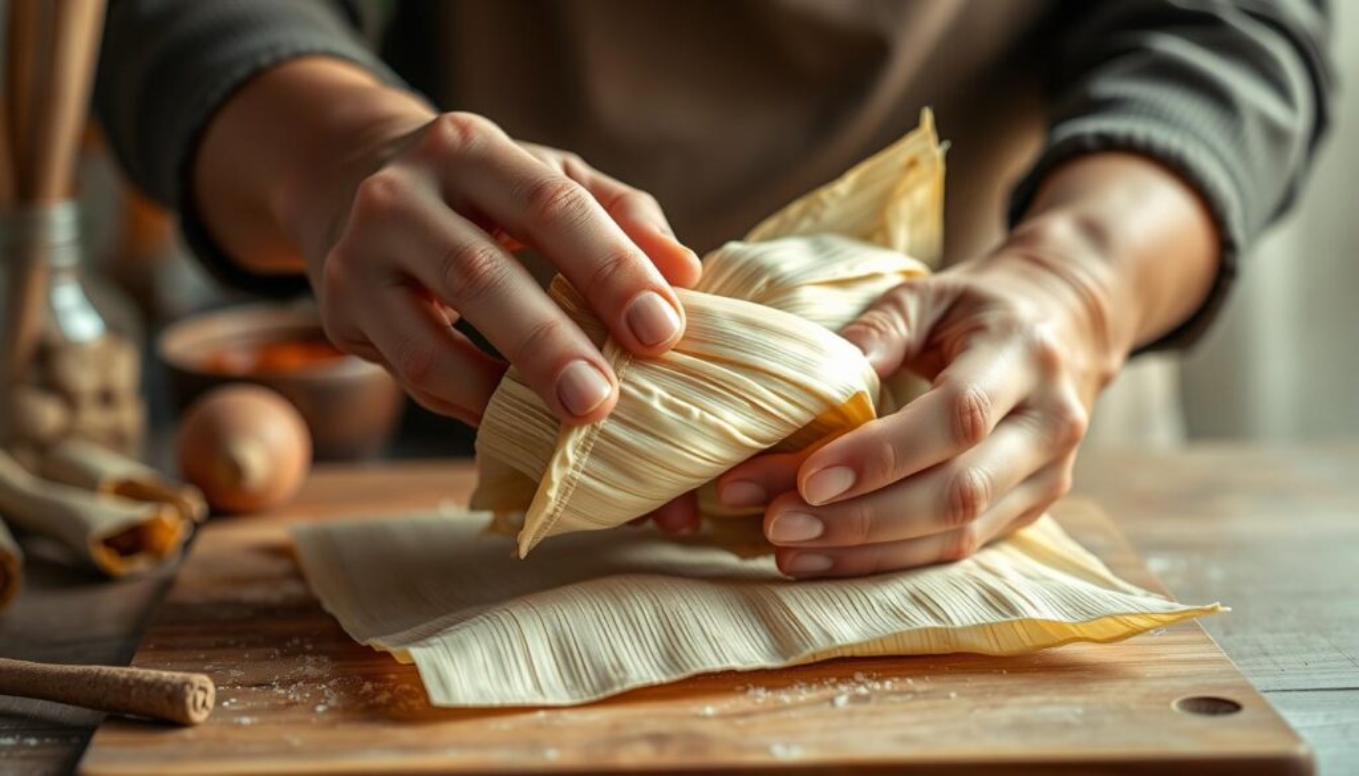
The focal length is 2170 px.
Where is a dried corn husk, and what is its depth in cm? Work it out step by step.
Pixel: (681, 608)
Edges: (321, 601), (1218, 608)
Apparent span = √((1218 - 321)² + (608 - 601)²) = 897 px
True span ≈ 26.8 cm
Distance from the camera = focal length × true span / apparent span = 2170 × 26.8 / 897 = 64.8 cm
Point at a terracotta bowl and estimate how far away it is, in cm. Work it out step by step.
Pixel: (315, 386)
Edges: (167, 326), (396, 422)
Apparent span = √((396 - 167)² + (422 - 326)²) = 248 px
True span ≈ 10.8 cm
Distance from the camera = focal length × true span / apparent span = 2170 × 10.8 / 248 = 94.5 cm
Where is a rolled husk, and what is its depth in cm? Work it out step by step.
Pixel: (118, 478)
Edges: (47, 452), (207, 506)
Apparent span = √((207 - 47)² + (506 - 452)²) = 169 px
True span ≈ 6.2 cm
Distance from the camera = focal length × true span / apparent span = 2170 × 6.2 / 169 = 79.6 cm
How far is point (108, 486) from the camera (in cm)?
78.8
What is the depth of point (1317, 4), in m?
0.876
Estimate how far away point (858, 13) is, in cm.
85.0
